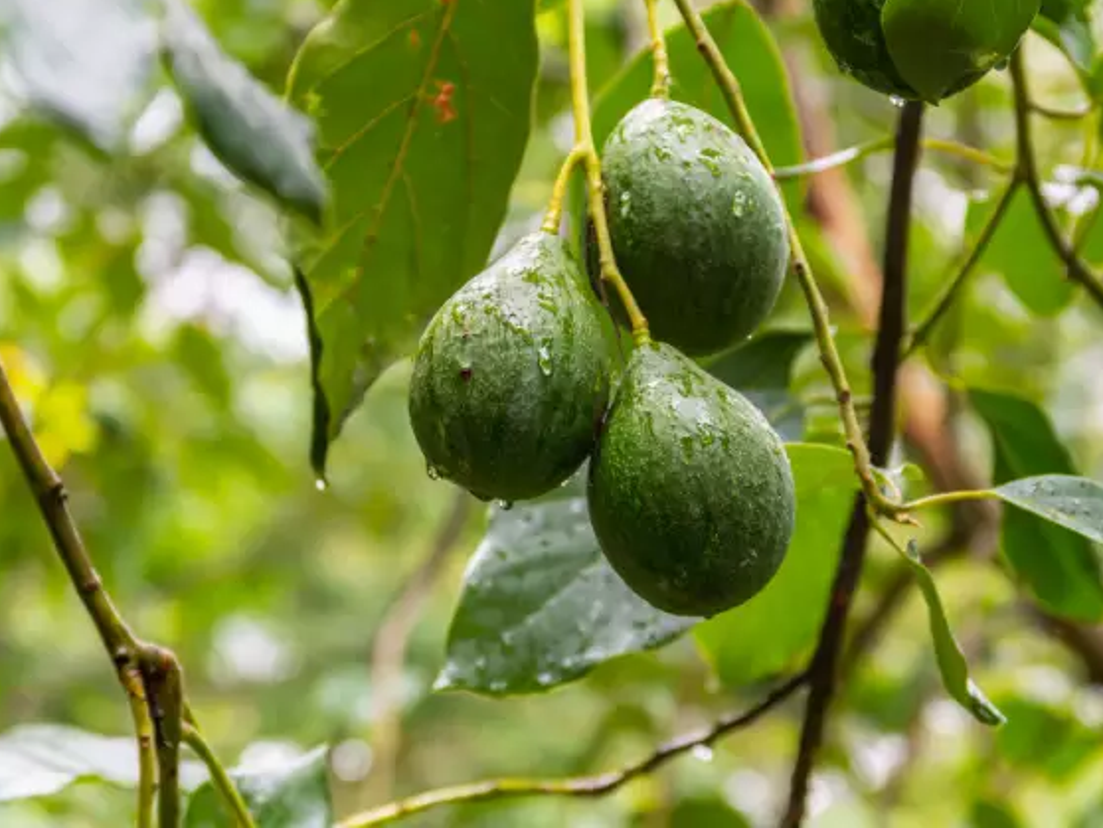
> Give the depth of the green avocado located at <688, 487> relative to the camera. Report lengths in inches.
29.8 inches
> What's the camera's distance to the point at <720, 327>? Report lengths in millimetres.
797 millimetres
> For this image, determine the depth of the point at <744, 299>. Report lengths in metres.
0.795 metres
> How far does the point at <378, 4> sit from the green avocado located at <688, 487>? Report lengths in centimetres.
27.0 centimetres
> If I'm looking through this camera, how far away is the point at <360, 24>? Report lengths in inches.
35.8 inches
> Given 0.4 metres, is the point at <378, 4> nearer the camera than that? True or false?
False
